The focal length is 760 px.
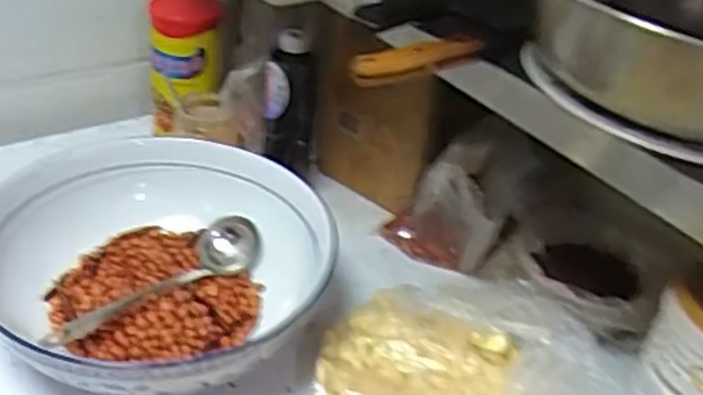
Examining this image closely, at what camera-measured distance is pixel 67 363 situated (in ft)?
1.94

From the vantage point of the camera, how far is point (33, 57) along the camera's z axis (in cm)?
119.5

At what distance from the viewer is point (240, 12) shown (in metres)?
1.04

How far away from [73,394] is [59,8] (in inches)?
25.66

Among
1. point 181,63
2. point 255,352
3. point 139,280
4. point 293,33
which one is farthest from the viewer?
point 181,63

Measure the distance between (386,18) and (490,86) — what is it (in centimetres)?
11.9

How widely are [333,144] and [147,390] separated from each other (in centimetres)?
53.0

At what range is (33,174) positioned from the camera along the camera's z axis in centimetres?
85.1

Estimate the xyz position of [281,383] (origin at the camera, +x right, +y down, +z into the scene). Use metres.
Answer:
(-0.072, 0.189, 0.764)

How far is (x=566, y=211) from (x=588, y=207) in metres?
0.03

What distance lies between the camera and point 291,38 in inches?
35.81

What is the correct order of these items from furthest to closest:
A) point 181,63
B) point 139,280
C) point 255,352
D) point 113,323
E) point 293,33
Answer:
point 181,63 > point 293,33 > point 139,280 > point 113,323 > point 255,352

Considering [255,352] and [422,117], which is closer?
[255,352]

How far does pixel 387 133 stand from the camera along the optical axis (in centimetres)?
100.6

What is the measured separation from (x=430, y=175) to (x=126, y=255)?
14.18 inches

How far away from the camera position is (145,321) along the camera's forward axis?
745 mm

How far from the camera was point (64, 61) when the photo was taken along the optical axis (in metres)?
1.22

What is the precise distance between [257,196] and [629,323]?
1.383 ft

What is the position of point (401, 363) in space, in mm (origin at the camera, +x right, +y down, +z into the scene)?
(47, 160, 733)

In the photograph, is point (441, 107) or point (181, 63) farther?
point (181, 63)

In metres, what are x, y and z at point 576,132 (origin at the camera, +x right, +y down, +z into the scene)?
(0.231, -0.067, 0.806)

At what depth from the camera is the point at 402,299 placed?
792 millimetres

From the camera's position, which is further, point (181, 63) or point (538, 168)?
point (181, 63)
